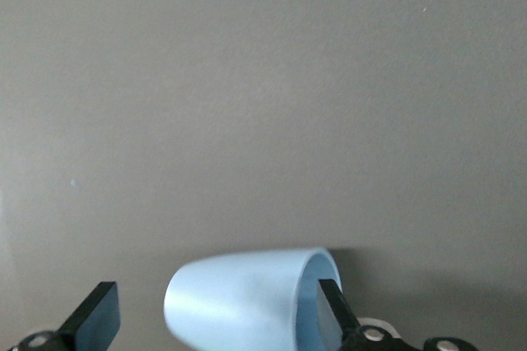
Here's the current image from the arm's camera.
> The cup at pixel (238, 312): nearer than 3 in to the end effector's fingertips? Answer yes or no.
Yes.
